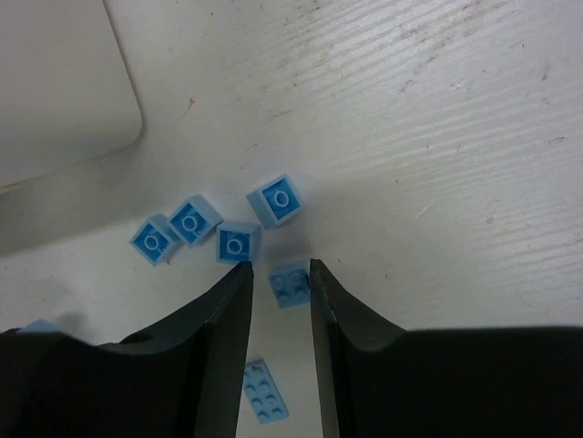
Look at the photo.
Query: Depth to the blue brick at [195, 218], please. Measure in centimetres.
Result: 14.8 centimetres or so.
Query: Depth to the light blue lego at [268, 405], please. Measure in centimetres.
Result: 17.6 centimetres or so.
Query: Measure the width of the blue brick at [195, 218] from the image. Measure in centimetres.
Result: Just about 1.8 centimetres.
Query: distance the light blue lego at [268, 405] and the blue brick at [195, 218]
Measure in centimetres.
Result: They're about 9.9 centimetres apart.
